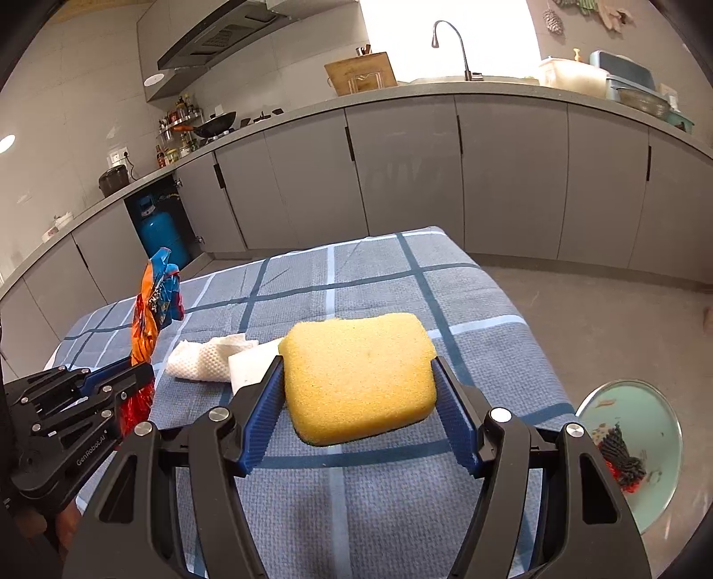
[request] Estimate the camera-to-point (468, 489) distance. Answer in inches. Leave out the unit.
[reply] 5.0
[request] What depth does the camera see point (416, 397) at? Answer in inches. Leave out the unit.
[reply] 3.9
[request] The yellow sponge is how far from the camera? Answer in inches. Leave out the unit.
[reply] 4.1
